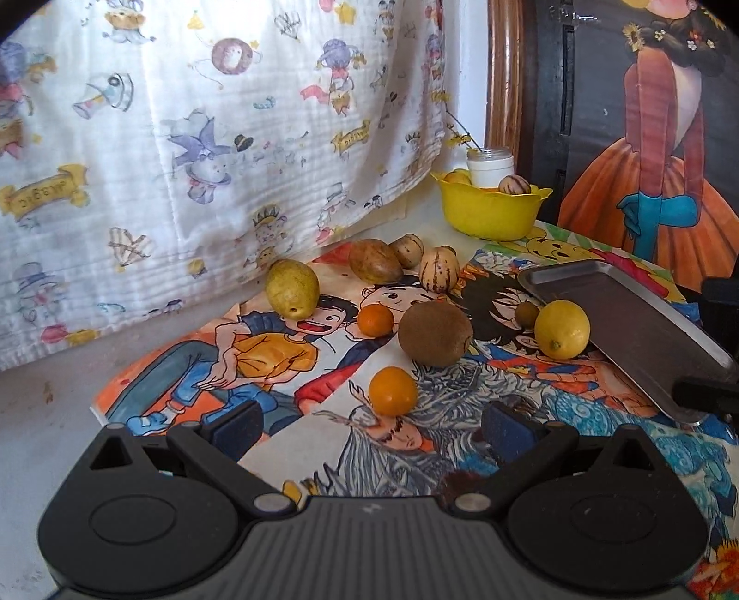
**Question:** Lowering the maximum range of a depth filter until one of the brown kiwi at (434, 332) or the white jar is dropped, which goes first?
**Answer:** The white jar.

**Question:** If the camera's near clipping plane were pushed steadily outward, which of the white jar or the brown kiwi would get clipped first?
**Answer:** The brown kiwi.

**Question:** Should someone behind the camera, looking the same way, grab the white jar with their right or left hand if they want to reach across their body?
**Answer:** Left.

**Question:** With pixel columns counted from the left edge, is the metal tray at (637, 330)'s column minus the centre column positive or negative?
**Answer:** Positive.

